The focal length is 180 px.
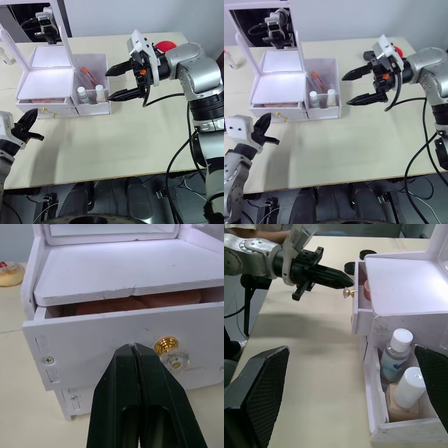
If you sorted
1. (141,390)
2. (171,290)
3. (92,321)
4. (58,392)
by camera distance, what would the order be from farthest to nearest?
(58,392) → (171,290) → (92,321) → (141,390)

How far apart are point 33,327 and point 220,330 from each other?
0.105 m

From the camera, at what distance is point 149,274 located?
123 millimetres

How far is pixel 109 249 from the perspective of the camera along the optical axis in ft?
0.611

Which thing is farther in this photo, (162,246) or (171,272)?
(162,246)

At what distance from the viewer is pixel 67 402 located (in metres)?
0.150

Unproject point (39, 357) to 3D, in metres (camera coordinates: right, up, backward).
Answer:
(-0.040, -0.012, -0.100)

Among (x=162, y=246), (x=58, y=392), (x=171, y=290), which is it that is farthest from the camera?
(x=162, y=246)

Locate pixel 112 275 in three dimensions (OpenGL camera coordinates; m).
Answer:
(0.000, 0.041, -0.123)

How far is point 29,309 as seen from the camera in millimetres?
100

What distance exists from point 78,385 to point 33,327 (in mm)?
48

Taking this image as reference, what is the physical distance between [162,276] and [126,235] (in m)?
0.114

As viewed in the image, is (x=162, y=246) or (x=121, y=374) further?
(x=162, y=246)

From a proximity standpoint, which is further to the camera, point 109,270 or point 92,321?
point 109,270

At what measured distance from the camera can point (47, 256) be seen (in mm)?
166

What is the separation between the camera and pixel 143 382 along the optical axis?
0.214 ft

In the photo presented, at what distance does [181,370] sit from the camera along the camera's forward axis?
4.77 inches

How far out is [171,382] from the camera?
0.066m

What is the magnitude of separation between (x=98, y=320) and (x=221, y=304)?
2.67 inches

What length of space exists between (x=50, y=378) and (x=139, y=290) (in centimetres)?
7.4

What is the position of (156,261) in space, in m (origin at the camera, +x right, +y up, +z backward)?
(0.037, 0.061, -0.150)

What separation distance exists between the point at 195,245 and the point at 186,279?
0.330 ft

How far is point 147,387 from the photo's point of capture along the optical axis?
0.063 m
